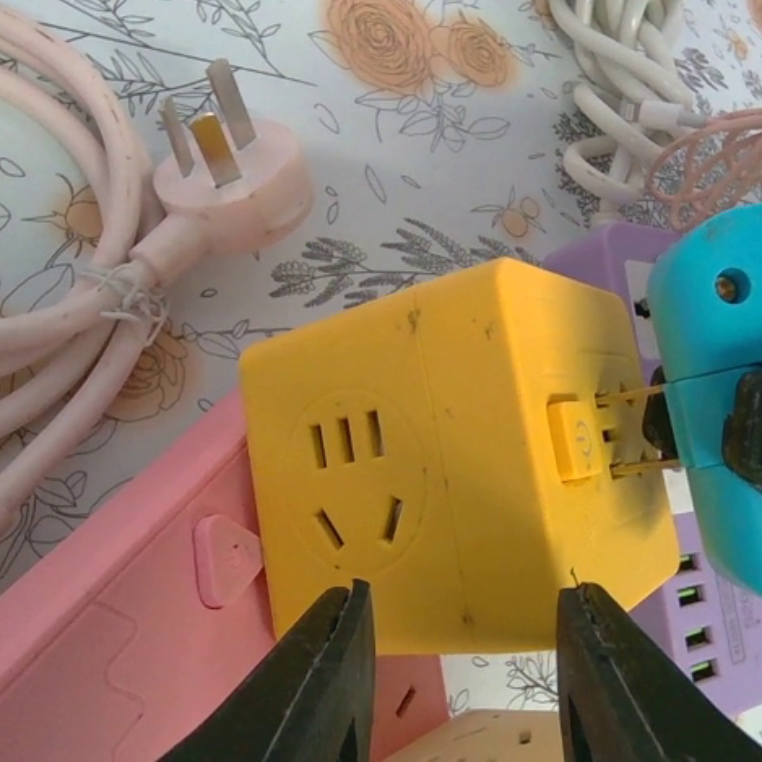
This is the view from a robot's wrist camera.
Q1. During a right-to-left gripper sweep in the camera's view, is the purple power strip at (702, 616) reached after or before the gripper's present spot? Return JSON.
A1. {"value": "before"}

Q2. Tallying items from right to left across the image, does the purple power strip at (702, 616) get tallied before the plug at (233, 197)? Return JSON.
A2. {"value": "yes"}

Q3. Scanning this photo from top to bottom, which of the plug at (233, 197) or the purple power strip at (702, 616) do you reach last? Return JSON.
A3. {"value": "the purple power strip"}

